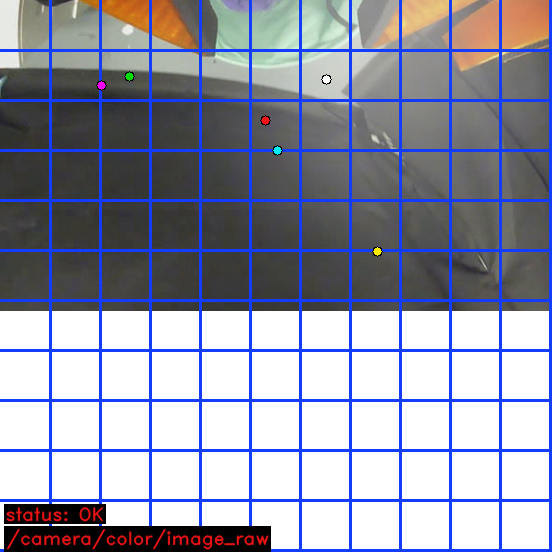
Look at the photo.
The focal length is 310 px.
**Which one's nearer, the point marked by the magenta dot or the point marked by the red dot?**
point marked by the magenta dot

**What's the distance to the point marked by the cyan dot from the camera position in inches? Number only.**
37.3

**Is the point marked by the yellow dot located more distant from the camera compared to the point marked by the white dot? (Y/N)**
N

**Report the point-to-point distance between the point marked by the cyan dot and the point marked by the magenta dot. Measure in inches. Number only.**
24.6

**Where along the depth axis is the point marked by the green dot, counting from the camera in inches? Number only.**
33.0

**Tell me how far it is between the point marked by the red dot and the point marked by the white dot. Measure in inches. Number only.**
12.5

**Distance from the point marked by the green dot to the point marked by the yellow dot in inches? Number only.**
37.8

